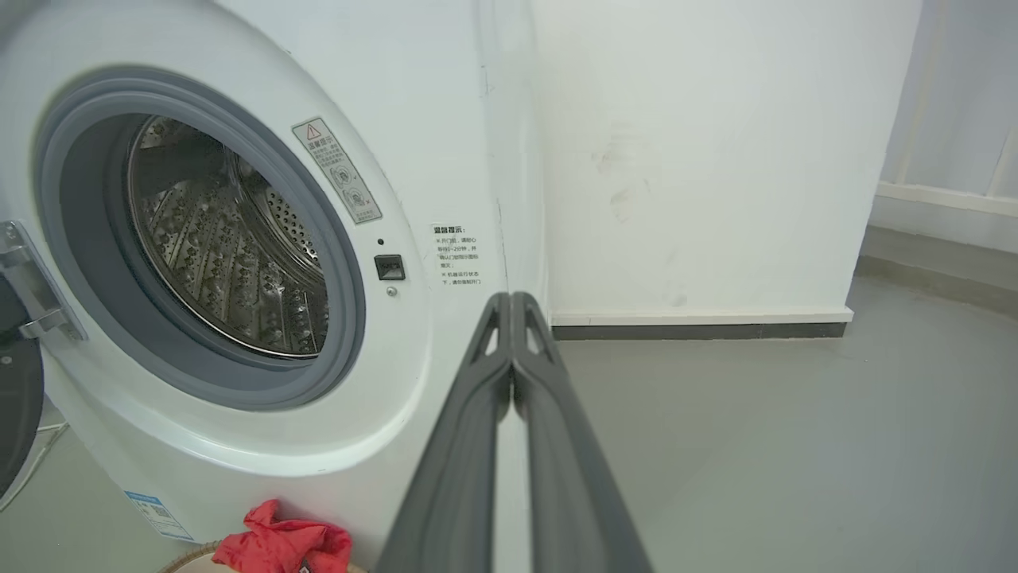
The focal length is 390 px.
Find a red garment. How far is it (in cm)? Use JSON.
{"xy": [288, 546], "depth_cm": 42.7}
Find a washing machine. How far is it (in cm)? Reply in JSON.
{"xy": [273, 216], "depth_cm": 72.6}
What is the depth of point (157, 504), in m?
0.542
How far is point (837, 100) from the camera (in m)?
0.731
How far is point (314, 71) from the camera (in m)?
0.248
